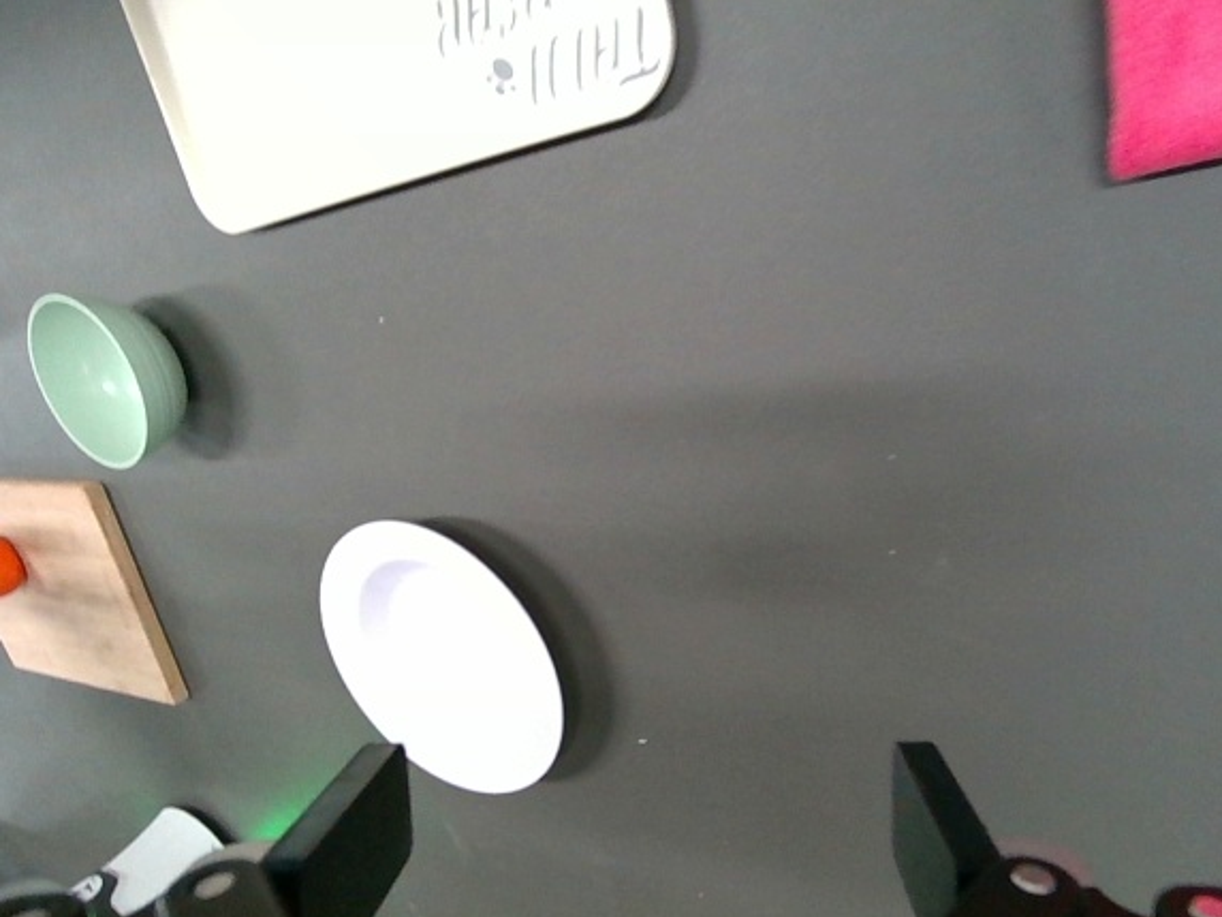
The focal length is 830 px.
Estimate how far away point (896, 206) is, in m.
0.373
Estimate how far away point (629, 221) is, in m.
0.434
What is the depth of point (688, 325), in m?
0.440
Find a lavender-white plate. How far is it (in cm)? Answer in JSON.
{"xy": [445, 655], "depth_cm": 62.0}
